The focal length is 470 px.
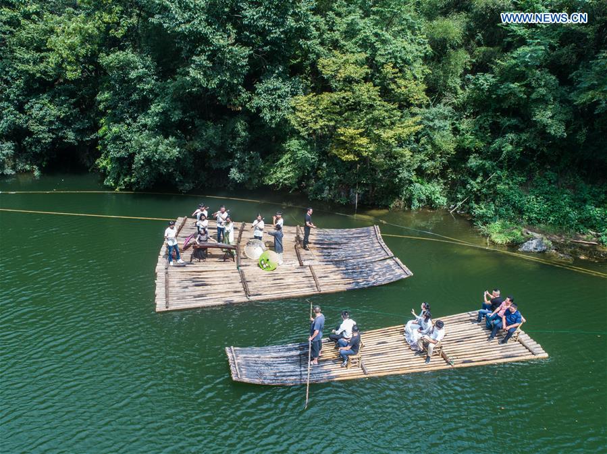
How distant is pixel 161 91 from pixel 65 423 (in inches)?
822

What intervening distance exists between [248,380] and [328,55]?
804 inches

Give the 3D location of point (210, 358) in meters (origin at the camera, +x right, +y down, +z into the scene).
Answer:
(-2.83, 4.00, 14.13)

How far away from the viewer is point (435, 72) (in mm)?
29219

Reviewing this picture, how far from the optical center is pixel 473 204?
1032 inches

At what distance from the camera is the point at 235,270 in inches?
725

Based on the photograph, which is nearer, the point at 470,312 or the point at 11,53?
the point at 470,312

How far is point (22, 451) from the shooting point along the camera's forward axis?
1084 cm

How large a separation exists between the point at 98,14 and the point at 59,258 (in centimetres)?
1780

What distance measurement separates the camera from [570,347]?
49.6 feet

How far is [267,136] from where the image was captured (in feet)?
95.3

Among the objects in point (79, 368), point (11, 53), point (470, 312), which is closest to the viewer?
point (79, 368)

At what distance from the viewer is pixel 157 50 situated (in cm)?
2870

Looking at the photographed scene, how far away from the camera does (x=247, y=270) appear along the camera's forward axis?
18438 millimetres

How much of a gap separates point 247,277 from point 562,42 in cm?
2151

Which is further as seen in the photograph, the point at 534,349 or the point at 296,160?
the point at 296,160

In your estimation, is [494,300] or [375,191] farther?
[375,191]

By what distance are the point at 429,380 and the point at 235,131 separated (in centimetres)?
1897

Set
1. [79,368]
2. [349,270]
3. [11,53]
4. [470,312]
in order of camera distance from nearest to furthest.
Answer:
[79,368] → [470,312] → [349,270] → [11,53]

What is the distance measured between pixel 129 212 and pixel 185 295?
11980mm

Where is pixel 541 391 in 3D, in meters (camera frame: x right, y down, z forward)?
(6.74, 4.67, 13.20)

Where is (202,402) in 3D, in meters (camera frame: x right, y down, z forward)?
(-2.68, 4.67, 12.38)

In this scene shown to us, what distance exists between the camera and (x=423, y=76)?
27438mm
